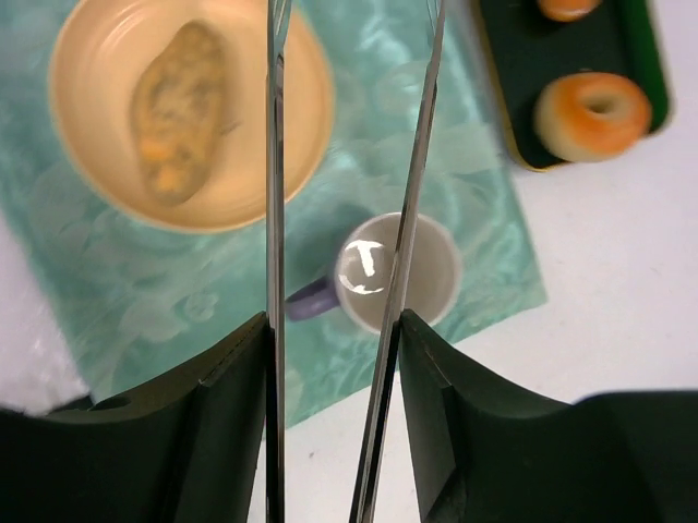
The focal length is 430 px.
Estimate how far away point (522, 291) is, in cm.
39.8
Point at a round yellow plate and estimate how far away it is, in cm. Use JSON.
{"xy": [110, 38], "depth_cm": 31.1}
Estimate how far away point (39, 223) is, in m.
0.31
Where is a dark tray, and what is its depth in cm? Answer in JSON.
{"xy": [531, 49], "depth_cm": 39.2}
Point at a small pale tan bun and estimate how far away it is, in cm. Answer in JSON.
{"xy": [592, 114], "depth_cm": 35.4}
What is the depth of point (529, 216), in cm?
40.3
